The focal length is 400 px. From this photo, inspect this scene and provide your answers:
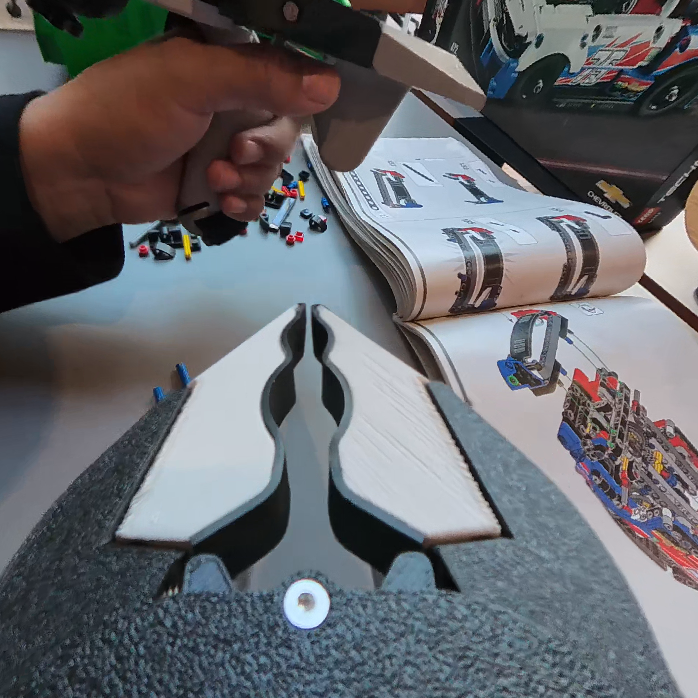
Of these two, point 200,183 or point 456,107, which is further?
point 456,107

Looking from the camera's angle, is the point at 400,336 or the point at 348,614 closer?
the point at 348,614

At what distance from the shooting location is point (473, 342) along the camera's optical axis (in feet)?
0.830

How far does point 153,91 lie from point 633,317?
31.9 cm

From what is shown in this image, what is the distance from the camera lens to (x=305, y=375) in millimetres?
241

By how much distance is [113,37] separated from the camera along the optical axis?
1.154ft

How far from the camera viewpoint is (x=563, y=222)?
0.315 m

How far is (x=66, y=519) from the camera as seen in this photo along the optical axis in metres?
0.061

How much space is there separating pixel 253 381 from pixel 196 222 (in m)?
0.154

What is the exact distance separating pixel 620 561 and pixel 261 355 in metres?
0.217

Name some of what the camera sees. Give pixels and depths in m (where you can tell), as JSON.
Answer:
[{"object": "green bin", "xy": [123, 23]}, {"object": "booklet", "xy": [497, 233], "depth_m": 0.292}]

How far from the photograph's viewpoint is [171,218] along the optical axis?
0.209 metres

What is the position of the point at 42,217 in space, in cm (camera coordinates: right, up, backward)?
(-14.0, 6.0, -16.7)

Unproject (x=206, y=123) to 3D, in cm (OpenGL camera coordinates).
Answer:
(-6.4, 9.9, -16.9)

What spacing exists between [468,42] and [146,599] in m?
0.702

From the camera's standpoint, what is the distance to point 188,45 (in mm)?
151

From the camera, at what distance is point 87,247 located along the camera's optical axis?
0.619 feet
